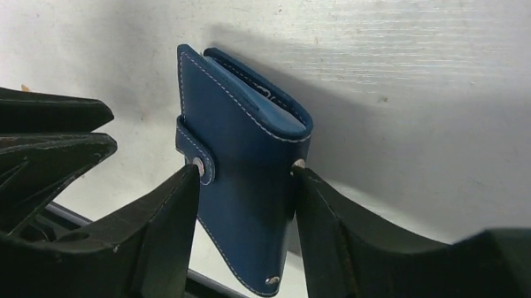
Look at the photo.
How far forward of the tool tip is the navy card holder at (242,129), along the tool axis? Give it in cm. 0.6 cm
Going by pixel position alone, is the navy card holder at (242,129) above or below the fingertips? above
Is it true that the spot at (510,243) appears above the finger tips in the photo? no
